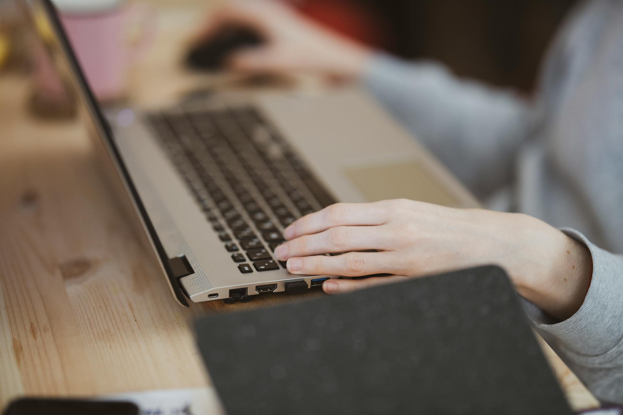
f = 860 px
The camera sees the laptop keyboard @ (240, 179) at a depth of 1007 mm.
